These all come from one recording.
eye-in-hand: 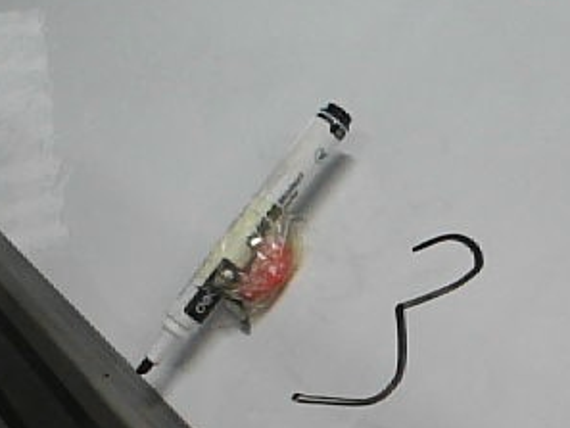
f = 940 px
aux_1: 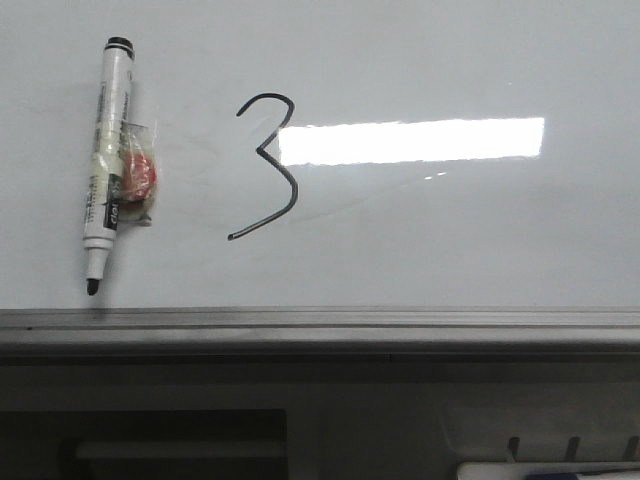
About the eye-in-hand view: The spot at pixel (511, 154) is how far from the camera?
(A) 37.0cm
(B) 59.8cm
(A) 37.0cm

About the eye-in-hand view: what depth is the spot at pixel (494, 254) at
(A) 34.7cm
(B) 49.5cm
(A) 34.7cm

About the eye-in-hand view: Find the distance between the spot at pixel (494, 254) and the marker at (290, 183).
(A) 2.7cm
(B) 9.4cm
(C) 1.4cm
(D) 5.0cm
(B) 9.4cm

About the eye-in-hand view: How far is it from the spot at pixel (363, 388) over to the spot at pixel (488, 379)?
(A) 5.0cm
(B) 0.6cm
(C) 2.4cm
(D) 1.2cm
(A) 5.0cm

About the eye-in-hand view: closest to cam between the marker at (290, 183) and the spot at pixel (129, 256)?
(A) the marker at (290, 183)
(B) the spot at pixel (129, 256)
(A) the marker at (290, 183)

